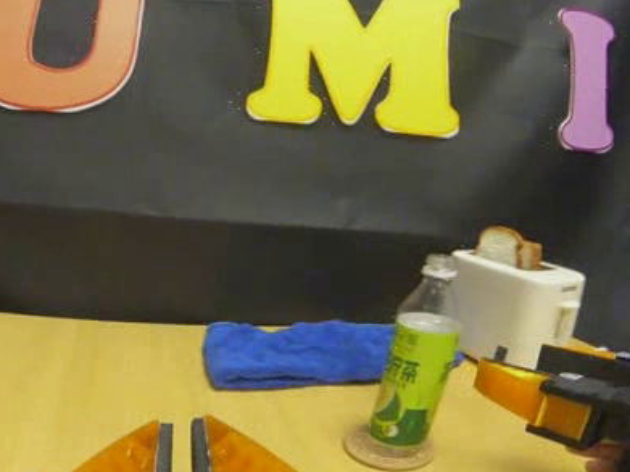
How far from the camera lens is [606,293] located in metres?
0.867

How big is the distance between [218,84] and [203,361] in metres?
0.448

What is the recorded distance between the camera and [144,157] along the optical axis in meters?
0.697

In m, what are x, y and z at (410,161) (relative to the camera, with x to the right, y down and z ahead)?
(0.154, -0.129, 0.801)

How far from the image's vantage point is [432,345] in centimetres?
41.5

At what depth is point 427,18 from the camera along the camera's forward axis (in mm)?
787

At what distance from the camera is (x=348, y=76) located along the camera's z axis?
0.764 metres

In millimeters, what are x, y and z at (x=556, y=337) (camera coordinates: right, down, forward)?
(339, 154, 641)

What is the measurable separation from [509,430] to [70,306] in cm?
62.9

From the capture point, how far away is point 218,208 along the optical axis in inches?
28.57

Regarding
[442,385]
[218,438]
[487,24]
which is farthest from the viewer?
[487,24]

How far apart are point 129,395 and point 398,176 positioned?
0.532m

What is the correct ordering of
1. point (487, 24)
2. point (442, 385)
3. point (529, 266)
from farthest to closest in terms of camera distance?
point (487, 24), point (529, 266), point (442, 385)

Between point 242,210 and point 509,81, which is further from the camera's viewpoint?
point 509,81

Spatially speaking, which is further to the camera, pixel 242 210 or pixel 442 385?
pixel 242 210

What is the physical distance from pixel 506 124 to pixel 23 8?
0.818m

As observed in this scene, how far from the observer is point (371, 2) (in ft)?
2.512

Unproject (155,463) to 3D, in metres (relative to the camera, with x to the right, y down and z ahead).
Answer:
(-0.037, 0.067, 0.116)

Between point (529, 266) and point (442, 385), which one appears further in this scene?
point (529, 266)

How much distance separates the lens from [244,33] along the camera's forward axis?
0.727 meters

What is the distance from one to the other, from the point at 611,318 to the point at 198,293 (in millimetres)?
768

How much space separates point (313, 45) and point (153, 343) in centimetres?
55.2

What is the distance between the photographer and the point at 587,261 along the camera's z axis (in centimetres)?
87.5
